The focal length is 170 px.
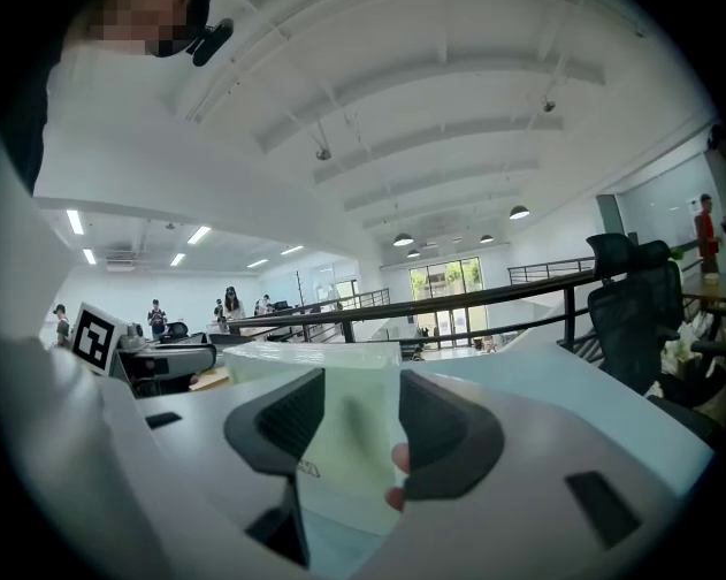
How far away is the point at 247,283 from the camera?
6241mm

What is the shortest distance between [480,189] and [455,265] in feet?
9.693

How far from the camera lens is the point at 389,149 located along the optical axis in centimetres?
267.3

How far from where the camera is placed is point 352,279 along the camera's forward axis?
5.681m

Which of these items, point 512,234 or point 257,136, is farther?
point 512,234

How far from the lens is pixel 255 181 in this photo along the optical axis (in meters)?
2.224

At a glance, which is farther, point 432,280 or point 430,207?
point 432,280

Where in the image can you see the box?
(338,456)

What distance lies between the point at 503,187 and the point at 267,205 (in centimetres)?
620.2

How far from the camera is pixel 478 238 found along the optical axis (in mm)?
5885

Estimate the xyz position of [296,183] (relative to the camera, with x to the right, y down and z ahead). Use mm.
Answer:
(-1364, -2164, 3047)

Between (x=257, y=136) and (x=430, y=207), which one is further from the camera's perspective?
(x=430, y=207)

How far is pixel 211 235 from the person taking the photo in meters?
4.048

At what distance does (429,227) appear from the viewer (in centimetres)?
617.4

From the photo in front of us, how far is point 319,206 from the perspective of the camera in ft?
12.605

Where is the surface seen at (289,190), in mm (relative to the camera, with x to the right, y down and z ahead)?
(-1457, -1959, 2965)

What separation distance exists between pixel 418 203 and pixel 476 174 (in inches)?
75.18

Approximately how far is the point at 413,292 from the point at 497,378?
640.5cm
